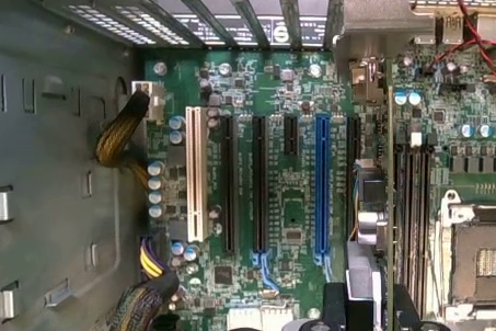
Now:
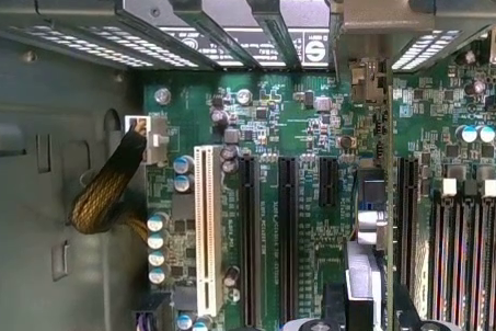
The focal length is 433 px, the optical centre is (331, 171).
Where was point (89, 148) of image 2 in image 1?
[105, 104]
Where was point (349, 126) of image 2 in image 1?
[308, 93]
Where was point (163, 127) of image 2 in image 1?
[161, 93]
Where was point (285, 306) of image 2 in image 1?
[258, 237]
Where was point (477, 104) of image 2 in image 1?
[408, 76]
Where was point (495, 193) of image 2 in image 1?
[419, 143]
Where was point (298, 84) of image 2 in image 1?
[268, 60]
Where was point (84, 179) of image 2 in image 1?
[103, 125]
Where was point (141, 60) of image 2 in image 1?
[146, 38]
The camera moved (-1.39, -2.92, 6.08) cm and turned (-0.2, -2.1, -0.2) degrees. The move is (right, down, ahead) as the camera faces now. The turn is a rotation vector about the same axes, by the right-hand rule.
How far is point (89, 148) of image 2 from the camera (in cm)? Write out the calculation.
Match in image 1: (105, 104)
Lens distortion: small
With the camera's turn undone = (105, 104) rotated by (0.2, 2.1, 0.2) degrees = (125, 103)
Parallax in y = 103 - 148 = -45 px
Pixels from centre = 103 - 171 = -68 px
Depth = (focal length * move down - pixels from centre * move ahead) / parallax = (433 * (-2.92) - (-68) * 6.08) / (-45) = (-1264.36 - (-413.44)) / (-45) = -850.92 / (-45) = 18.9 cm
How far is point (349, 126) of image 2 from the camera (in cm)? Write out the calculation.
Match in image 1: (308, 93)
Lens distortion: small
With the camera's turn undone = (308, 93) rotated by (0.2, 2.1, 0.2) degrees = (324, 91)
Parallax in y = 91 - 126 = -35 px
Pixels from centre = 91 - 171 = -80 px
Depth = (focal length * move down - pixels from centre * move ahead) / parallax = (433 * (-2.92) - (-80) * 6.08) / (-35) = (-1264.36 - (-486.4)) / (-35) = -777.96 / (-35) = 22.2 cm
